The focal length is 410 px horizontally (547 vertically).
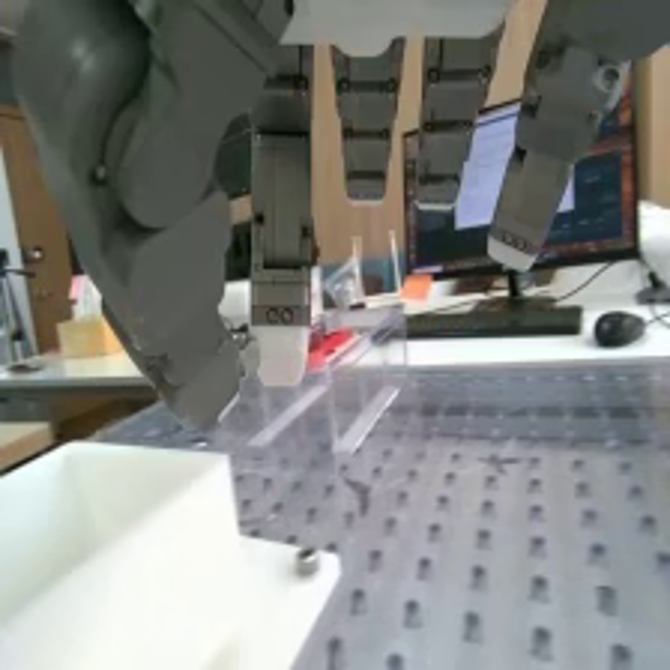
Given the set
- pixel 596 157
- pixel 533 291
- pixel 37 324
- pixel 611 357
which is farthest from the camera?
pixel 37 324

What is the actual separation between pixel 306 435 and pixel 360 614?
131mm

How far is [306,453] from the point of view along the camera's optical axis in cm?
29.4

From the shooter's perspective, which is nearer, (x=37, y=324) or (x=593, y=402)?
(x=593, y=402)

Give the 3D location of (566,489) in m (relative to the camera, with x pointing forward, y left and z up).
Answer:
(0.231, -0.129, -0.067)

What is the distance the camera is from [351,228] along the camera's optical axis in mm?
2962

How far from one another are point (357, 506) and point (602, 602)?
0.127 metres

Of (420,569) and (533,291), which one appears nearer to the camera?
(420,569)

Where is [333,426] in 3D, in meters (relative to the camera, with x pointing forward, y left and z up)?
(0.287, 0.004, -0.049)

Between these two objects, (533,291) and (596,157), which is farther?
(533,291)

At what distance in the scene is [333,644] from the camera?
6.39 inches

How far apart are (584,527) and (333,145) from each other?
2996 mm

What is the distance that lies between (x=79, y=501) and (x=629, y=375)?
420mm

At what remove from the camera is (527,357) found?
2.300ft

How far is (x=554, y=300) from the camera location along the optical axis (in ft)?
3.267

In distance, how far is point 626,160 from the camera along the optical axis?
0.880 metres

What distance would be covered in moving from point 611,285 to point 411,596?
1.168 m

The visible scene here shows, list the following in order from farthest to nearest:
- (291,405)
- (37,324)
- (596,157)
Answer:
1. (37,324)
2. (596,157)
3. (291,405)

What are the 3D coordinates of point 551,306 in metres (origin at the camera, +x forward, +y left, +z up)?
(0.923, -0.481, 0.046)

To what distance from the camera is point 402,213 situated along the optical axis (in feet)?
9.173

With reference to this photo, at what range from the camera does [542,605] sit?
0.164 meters

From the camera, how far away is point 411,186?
1149 mm

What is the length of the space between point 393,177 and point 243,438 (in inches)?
104.74
